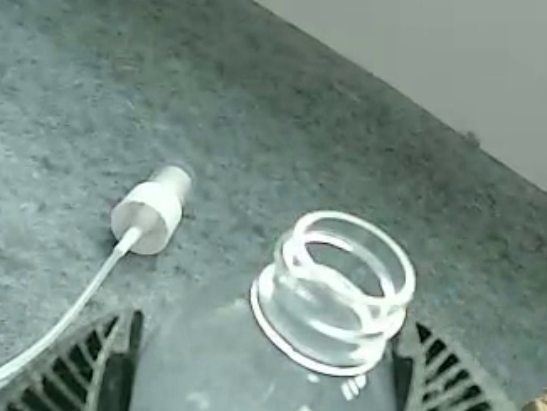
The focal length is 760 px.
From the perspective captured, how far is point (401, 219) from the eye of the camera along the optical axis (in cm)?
37.6

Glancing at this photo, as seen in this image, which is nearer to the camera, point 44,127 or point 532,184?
point 44,127

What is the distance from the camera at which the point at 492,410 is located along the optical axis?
102 millimetres

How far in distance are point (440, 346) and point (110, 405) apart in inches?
1.97

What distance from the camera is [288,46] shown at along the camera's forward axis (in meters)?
0.454

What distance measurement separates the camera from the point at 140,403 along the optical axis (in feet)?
0.394

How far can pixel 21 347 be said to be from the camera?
0.762 ft

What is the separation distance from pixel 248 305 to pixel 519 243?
1.047 ft

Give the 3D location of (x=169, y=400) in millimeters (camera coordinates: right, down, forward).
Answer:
(-16, 30, 118)

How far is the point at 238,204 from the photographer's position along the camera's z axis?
329mm

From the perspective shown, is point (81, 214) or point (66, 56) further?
point (66, 56)

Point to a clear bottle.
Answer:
[305, 361]

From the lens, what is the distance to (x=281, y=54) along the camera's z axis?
444 mm

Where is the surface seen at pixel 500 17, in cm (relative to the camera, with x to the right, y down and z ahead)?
(12.7, -10.5, 43.2)

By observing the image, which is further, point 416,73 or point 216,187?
point 416,73

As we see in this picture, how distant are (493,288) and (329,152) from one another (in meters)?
0.104

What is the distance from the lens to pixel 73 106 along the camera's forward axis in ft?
1.071

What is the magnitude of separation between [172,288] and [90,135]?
83mm
